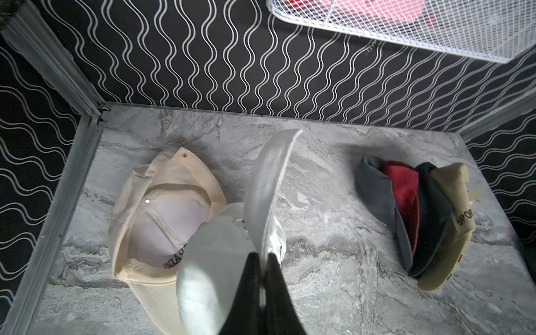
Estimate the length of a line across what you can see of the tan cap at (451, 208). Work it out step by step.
Actual span ≈ 22.7 cm
Edge pixels: (442, 284), (457, 163)
Span in the image = √((457 − 442)² + (284 − 163)²) = 122 px
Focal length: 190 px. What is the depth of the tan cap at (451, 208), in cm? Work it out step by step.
Depth = focal length × actual span ÷ span in the image = 190 × 22.7 ÷ 122 = 35.4 cm
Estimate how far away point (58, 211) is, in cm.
35.0
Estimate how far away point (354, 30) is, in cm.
22.1
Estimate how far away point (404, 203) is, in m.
0.392
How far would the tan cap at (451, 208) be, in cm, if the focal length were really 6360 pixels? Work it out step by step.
Depth = focal length × actual span ÷ span in the image = 6360 × 22.7 ÷ 122 = 1183.4 cm
